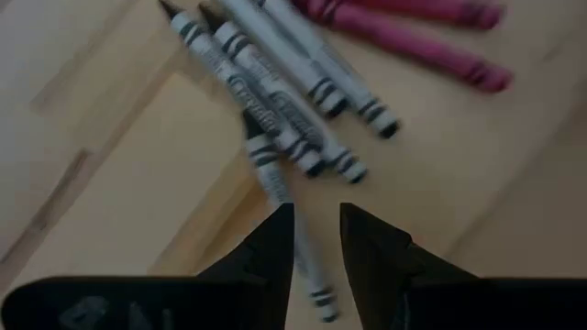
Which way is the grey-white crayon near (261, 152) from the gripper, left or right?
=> Left
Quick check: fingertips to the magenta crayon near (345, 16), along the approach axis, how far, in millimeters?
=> 28 mm
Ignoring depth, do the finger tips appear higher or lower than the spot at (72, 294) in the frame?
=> Higher
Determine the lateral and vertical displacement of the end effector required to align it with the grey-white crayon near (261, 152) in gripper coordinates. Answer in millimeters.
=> Left: 23 mm / up: 21 mm
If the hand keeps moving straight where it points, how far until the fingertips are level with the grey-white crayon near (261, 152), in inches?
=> 0.6 in
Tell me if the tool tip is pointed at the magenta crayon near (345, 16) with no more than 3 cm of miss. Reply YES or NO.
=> NO
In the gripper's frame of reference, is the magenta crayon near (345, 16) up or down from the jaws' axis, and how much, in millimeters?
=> Up: 71 mm
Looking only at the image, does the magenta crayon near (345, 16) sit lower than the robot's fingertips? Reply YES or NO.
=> NO
